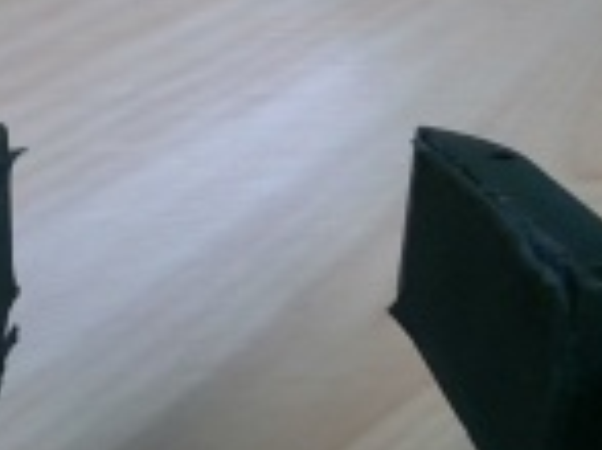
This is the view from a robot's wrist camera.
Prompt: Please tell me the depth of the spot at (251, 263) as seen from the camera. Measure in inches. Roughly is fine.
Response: From where the picture was taken, the spot at (251, 263) is about 6 in away.

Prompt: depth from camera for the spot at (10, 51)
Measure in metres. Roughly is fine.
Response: The z-distance from the camera to the spot at (10, 51) is 0.17 m.

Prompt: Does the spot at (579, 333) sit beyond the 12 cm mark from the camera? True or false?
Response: False

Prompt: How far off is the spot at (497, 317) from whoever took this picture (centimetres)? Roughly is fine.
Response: In this image, the depth of the spot at (497, 317) is roughly 9 cm.

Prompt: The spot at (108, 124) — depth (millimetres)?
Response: From the lens, the spot at (108, 124) is about 161 mm away.

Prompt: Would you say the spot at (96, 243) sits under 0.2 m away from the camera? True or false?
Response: True

